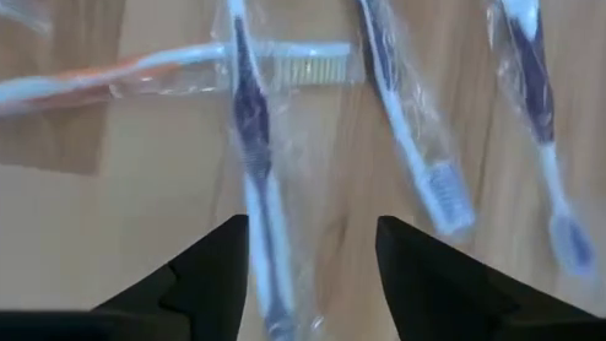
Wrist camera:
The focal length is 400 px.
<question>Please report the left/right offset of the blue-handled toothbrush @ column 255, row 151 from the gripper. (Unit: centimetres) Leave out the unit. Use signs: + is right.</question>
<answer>-1.9</answer>
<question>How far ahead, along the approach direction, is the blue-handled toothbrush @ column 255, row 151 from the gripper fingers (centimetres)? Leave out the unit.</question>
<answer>4.6</answer>
